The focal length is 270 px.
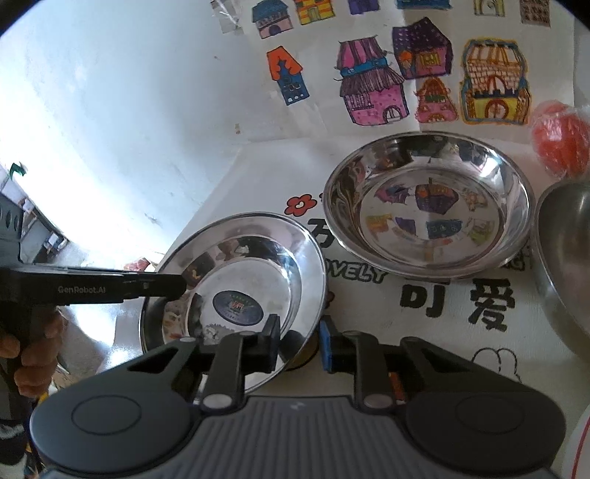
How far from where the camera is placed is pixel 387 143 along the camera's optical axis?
0.230m

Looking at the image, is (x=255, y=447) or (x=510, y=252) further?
(x=510, y=252)

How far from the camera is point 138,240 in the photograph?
3.456 ft

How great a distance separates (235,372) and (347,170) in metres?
0.196

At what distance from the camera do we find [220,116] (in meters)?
0.375

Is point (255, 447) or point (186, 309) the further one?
point (186, 309)

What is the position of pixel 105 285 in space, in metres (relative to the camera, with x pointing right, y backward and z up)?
(-0.120, -0.138, -0.019)

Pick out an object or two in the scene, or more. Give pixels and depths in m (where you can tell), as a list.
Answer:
- deeper steel bowl (428, 210): 0.192 m
- house drawings (372, 84): 0.250 m
- orange ball (560, 136)

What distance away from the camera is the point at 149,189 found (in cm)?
65.3

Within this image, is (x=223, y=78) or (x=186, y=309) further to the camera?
(x=223, y=78)

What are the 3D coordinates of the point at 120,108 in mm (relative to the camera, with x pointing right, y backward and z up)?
(-377, -426, 311)

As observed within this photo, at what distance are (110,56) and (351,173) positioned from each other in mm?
507

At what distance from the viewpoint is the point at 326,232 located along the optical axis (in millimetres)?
225

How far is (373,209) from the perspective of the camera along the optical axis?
0.680 feet

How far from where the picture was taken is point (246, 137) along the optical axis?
1.289 ft

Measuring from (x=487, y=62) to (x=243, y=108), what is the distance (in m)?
0.322

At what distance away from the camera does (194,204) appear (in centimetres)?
62.0

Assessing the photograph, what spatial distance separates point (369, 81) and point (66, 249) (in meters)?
3.795
